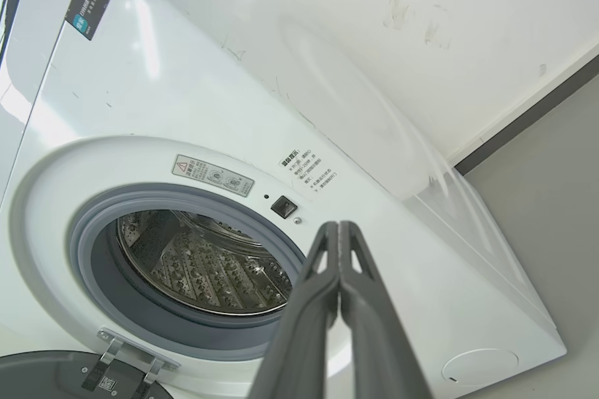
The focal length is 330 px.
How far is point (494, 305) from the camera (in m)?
0.415
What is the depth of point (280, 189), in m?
0.351
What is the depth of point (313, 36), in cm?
57.9
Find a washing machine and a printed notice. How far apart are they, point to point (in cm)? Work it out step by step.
Washing machine: pixel (143, 154), depth ~ 33.4 cm
Printed notice: pixel (302, 162), depth ~ 31.0 cm
Gap in the image plane ~ 16.7 cm
Depth gap = 33.4 - 31.0 = 2.4 cm
Total distance = sqrt(gap in the image plane**2 + depth gap**2) = sqrt(16.7**2 + 2.4**2) = 16.9 cm
